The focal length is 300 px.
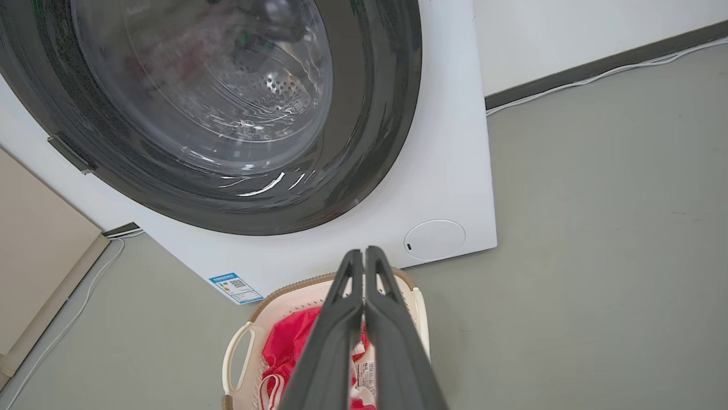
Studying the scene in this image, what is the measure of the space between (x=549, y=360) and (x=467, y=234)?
217 millimetres

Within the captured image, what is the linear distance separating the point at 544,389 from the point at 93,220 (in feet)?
5.019

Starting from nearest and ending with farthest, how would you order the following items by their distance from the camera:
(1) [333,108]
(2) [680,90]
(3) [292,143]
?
(1) [333,108]
(3) [292,143]
(2) [680,90]

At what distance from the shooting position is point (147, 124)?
1.362ft

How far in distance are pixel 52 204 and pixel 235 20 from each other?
117.6cm

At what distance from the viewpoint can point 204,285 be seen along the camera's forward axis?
33.21 inches

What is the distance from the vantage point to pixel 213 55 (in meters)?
0.390

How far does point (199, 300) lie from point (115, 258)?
686 mm

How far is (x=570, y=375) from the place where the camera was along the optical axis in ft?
1.332

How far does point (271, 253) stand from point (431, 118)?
0.379 meters

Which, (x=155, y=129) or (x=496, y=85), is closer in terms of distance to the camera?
(x=155, y=129)

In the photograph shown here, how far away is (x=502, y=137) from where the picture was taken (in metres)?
0.778

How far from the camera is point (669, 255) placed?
0.451m

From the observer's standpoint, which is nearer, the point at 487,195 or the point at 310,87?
the point at 310,87

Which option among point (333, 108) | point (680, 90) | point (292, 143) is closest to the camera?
point (333, 108)

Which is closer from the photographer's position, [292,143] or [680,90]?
[292,143]

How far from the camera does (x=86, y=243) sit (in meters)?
1.108

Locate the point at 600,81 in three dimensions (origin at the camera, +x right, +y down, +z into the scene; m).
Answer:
(0.611, -0.318, 0.770)

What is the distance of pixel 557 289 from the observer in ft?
1.600

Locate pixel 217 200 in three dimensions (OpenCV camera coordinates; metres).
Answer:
(-0.226, -0.007, 0.460)

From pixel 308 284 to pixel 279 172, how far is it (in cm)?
19.6

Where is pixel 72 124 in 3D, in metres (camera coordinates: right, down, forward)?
(-0.382, -0.106, 0.376)

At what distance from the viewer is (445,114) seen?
38.4 cm
